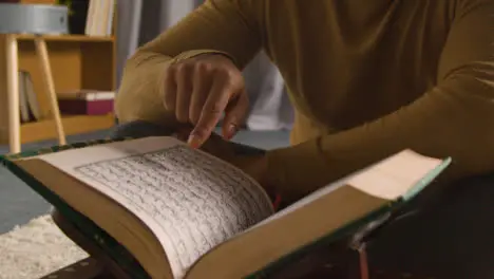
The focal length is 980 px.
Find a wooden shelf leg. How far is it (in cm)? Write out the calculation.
Location: (13, 93)
Opposite edges: (11, 35), (15, 152)
Size in pixels = sqrt((15 - 11)^2 + (152 - 35)^2) = 117 px
Actual size ≈ 36.0 cm
Distance = focal length * actual size / size in pixels = 980 * 36.0 / 117 = 301.5 cm
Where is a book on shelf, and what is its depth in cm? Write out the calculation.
Location: (87, 101)
Opposite edges: (58, 103), (113, 101)
Size in pixels = sqrt((113 - 58)^2 + (103 - 101)^2) = 55 px
Actual size ≈ 22.2 cm
Distance = focal length * actual size / size in pixels = 980 * 22.2 / 55 = 395.6 cm
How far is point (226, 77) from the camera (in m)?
1.18
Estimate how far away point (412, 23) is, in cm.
139.7
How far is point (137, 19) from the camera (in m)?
4.28
